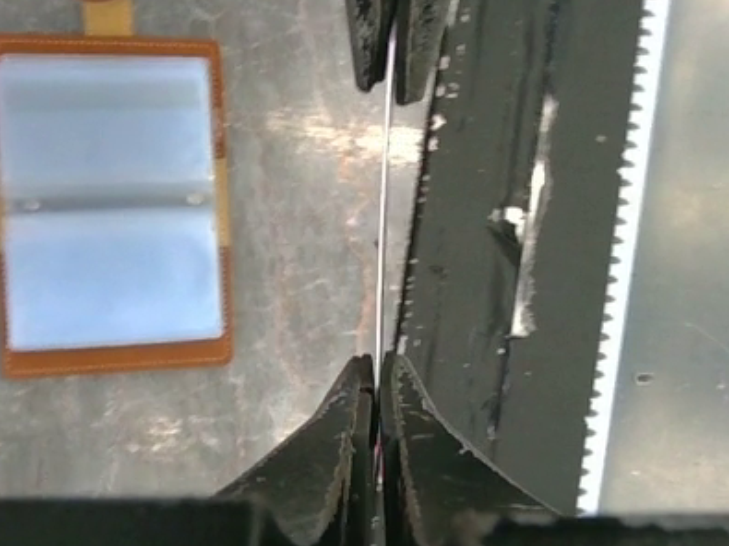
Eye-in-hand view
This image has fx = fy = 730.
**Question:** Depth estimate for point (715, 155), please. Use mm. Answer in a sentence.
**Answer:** From the lens, point (715, 155) is about 415 mm away.

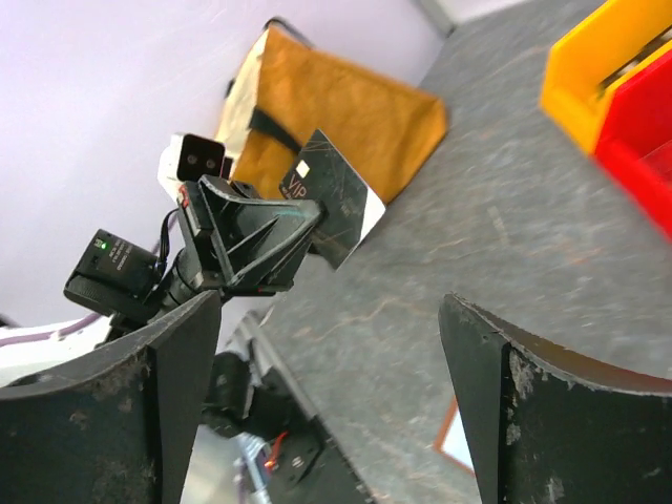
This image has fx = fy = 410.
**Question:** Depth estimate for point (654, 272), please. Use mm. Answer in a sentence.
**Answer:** From the lens, point (654, 272) is about 319 mm away.

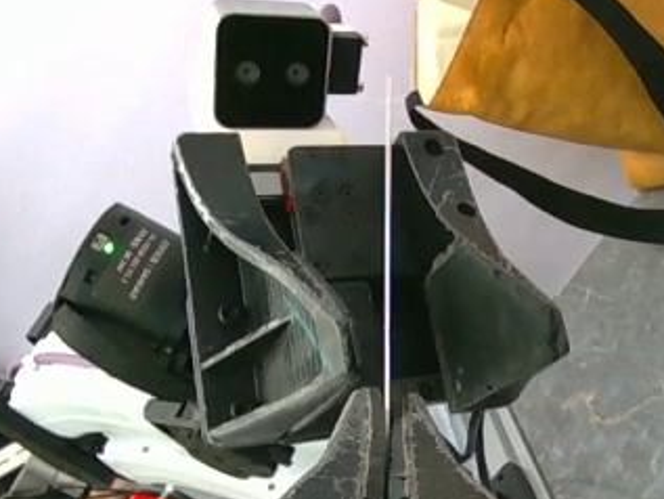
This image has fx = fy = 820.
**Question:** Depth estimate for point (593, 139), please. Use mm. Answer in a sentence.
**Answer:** From the lens, point (593, 139) is about 561 mm away.

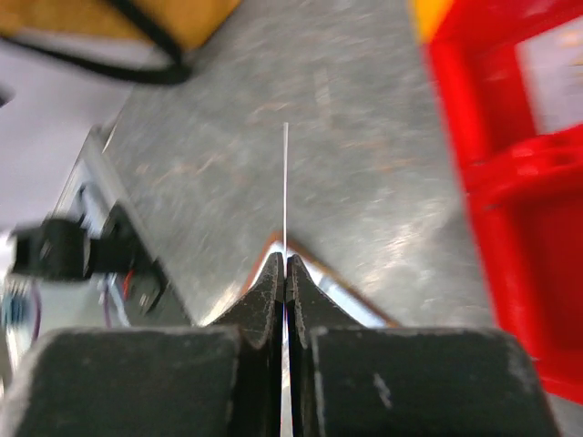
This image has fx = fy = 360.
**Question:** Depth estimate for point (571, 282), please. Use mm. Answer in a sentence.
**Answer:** From the lens, point (571, 282) is about 225 mm away.

